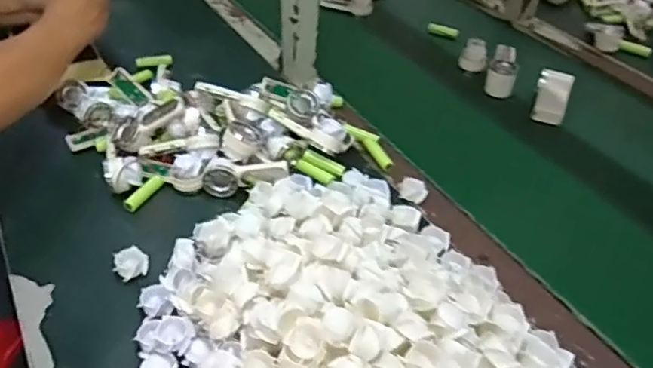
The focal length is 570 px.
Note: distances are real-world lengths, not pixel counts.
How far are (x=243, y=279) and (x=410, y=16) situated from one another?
69.5 cm

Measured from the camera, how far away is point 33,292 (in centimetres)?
53.1

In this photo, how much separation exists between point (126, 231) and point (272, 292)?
0.23 meters

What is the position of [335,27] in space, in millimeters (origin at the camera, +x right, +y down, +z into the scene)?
(16, -282, 1026)

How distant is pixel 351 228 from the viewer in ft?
1.73

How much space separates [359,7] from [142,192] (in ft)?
1.85

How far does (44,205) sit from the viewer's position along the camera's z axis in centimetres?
63.8

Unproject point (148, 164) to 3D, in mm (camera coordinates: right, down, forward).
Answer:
(-204, -22, 652)

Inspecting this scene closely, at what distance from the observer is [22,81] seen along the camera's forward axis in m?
0.59

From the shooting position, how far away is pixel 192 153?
64.4cm

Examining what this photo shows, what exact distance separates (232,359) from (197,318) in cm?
6.7

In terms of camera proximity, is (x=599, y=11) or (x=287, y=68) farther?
(x=599, y=11)

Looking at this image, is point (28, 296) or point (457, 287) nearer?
point (457, 287)

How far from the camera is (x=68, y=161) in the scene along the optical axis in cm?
68.3

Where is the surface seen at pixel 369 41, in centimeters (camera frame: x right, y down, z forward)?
(7.5, -25.1, 100.5)

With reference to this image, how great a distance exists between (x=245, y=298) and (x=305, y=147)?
251 millimetres

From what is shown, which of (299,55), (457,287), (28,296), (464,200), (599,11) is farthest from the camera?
(599,11)

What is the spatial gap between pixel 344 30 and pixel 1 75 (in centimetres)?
60.0

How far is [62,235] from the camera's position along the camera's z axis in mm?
612

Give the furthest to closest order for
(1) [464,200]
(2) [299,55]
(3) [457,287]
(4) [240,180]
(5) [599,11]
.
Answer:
(5) [599,11], (1) [464,200], (2) [299,55], (4) [240,180], (3) [457,287]

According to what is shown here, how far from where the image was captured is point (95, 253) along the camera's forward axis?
0.59 m

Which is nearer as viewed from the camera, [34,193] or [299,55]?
[34,193]

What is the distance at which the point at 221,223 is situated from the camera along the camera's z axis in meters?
0.54
